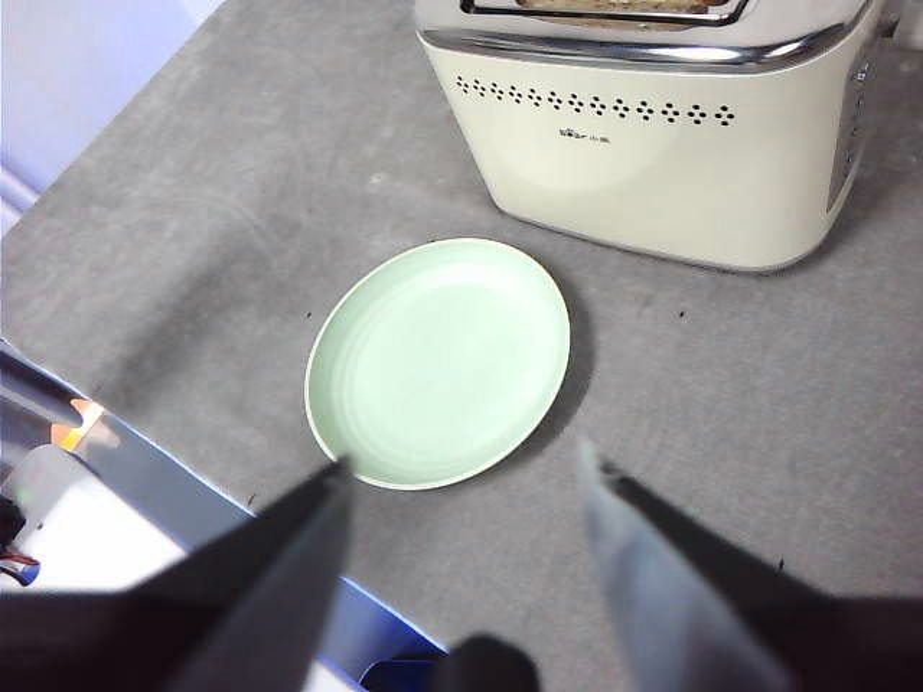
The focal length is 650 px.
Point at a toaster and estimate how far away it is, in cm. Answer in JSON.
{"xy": [690, 130], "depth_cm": 33.2}
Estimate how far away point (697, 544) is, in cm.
9.4
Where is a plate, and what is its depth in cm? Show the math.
Position in the image: (437, 364)
Opposite edges: (347, 455), (537, 264)
Apparent span = sqrt((537 - 347)^2 + (455 - 264)^2) = 269 px
True span ≈ 18.9 cm
Depth = focal length * true span / apparent span = 650 * 18.9 / 269 = 45.7 cm
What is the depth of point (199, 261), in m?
0.630
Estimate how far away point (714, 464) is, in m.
0.379
